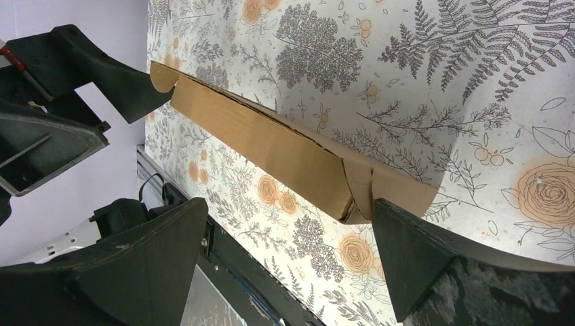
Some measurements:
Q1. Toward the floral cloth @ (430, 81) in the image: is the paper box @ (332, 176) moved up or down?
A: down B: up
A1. B

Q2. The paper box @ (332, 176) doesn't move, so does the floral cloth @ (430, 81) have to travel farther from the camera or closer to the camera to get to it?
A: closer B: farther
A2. A

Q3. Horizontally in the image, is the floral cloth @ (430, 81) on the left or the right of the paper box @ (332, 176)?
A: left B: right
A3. B

